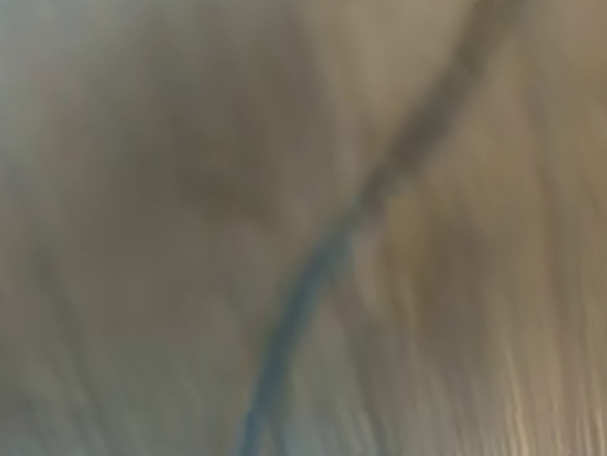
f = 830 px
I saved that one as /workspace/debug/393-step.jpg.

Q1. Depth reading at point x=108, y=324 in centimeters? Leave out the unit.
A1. 22.2

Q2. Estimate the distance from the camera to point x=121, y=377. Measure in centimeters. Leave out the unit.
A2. 22.8

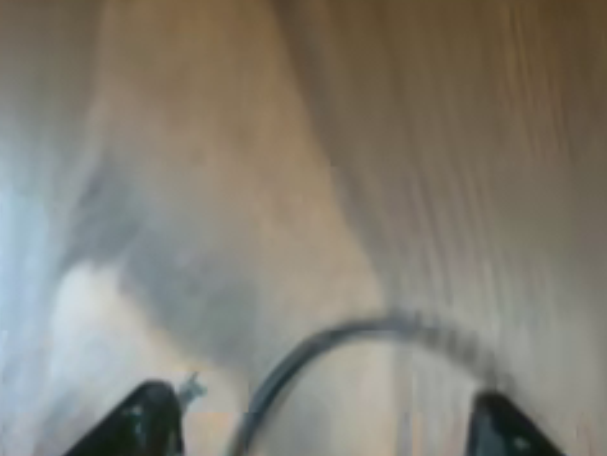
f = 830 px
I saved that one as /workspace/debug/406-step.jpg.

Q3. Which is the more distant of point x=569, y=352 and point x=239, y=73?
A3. point x=239, y=73

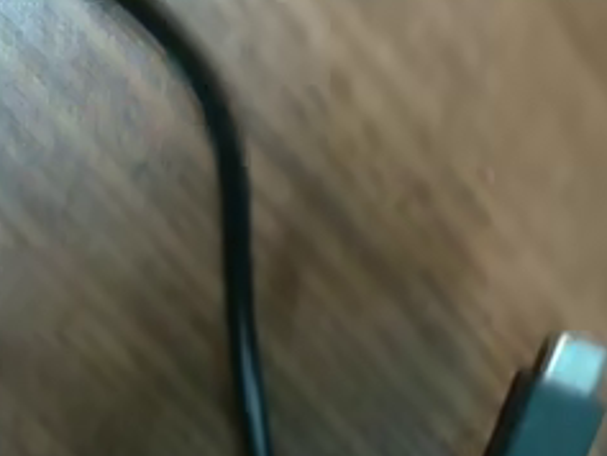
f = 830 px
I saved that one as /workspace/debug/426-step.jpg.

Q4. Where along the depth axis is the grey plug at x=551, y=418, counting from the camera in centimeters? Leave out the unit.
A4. 12.3

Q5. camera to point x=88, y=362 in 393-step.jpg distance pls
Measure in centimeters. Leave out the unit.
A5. 22.5

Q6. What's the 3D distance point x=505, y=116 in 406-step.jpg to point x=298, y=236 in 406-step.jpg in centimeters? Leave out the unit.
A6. 7.7

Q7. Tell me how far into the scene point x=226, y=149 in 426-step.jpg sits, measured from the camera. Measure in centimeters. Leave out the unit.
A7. 11.3

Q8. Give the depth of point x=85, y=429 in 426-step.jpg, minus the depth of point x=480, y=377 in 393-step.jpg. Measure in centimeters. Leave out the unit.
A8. -12.8

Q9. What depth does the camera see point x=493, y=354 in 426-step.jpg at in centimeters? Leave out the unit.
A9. 12.6

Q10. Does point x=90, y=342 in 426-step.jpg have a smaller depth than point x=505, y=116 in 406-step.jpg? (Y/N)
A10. Y.

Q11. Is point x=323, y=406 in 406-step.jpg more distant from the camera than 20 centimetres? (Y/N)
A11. Y.

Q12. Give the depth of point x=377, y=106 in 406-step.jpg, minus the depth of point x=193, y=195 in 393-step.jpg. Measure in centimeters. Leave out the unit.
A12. 5.7

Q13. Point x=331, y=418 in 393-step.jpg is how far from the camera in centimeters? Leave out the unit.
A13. 24.0

